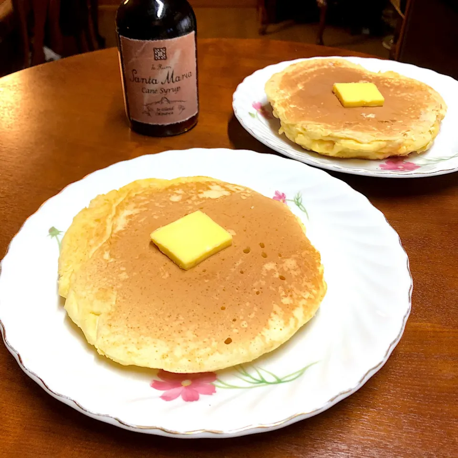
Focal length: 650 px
How far off is the pat of butter at column 191, row 239 from whoever took this picture? Answer in a sentence. -> The range from the camera to the pat of butter at column 191, row 239 is 15.2 inches.
How far back from the lens is the bottle label? Tell me briefly. -> The camera depth at the bottle label is 20.1 inches.
Which sits closer to the camera, the golden brown pancake at column 198, row 295 or the spot at column 452, row 89, in this frame? Answer in a sentence. -> Of the golden brown pancake at column 198, row 295 and the spot at column 452, row 89, the one in front from the camera's view is the golden brown pancake at column 198, row 295.
For the spot at column 317, row 191 and the spot at column 241, row 340, which is farther from the camera? Answer in a sentence. -> Of the spot at column 317, row 191 and the spot at column 241, row 340, the camera is farther from the spot at column 317, row 191.
Estimate the camera's range to the spot at column 57, row 327. Answer in a sentence. -> The distance between the lens and the spot at column 57, row 327 is 14.4 inches.
What's the straight distance from the spot at column 452, row 89 over to the bottle label at column 160, row 79? Answer in a sentence. -> The spot at column 452, row 89 and the bottle label at column 160, row 79 sit about 10.7 inches from each other.
How far does the golden brown pancake at column 198, row 295 sit from the spot at column 241, row 340? Answer in a sentence. -> The Euclidean distance from the spot at column 241, row 340 to the golden brown pancake at column 198, row 295 measures 1.5 inches.
